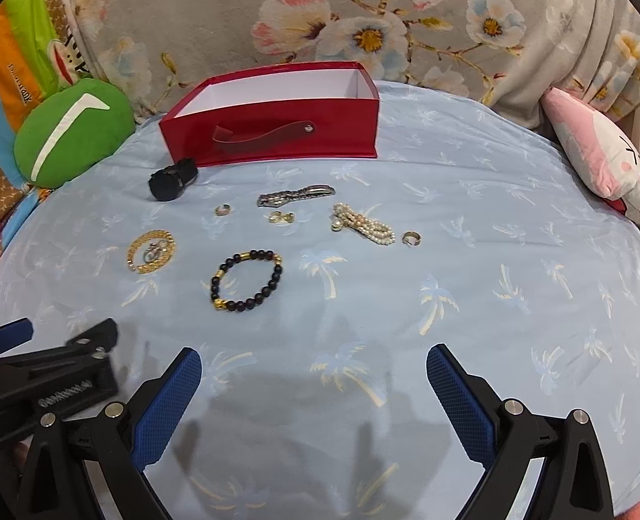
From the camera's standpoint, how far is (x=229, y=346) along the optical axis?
191mm

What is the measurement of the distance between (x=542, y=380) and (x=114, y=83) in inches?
39.72

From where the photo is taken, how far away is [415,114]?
49.5cm

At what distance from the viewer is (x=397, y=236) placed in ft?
0.884

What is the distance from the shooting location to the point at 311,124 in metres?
0.348

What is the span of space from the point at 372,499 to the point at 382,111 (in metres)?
0.597

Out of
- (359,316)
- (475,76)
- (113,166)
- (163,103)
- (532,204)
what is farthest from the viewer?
(163,103)

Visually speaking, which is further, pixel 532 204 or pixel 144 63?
pixel 144 63

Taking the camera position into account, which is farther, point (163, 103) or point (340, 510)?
point (163, 103)

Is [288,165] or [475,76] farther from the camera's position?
[475,76]

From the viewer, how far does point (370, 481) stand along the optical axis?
124 millimetres

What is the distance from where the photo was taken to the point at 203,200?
0.323m

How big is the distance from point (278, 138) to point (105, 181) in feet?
1.184

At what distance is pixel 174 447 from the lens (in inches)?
5.32

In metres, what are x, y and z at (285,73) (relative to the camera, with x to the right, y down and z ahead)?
(-0.069, -0.389, 0.481)

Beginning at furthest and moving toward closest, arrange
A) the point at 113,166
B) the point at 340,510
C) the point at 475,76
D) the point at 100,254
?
the point at 475,76, the point at 113,166, the point at 100,254, the point at 340,510

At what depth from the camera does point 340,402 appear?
0.531 feet

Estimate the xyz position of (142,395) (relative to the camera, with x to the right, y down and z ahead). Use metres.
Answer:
(-0.058, 0.043, 0.069)

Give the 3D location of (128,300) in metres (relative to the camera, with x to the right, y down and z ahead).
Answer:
(-0.184, 0.037, 0.219)

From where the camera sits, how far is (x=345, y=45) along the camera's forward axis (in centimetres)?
49.6

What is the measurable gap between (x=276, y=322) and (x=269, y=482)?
0.117 meters

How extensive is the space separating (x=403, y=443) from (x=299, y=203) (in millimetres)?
256

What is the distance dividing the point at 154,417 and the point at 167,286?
0.190 metres
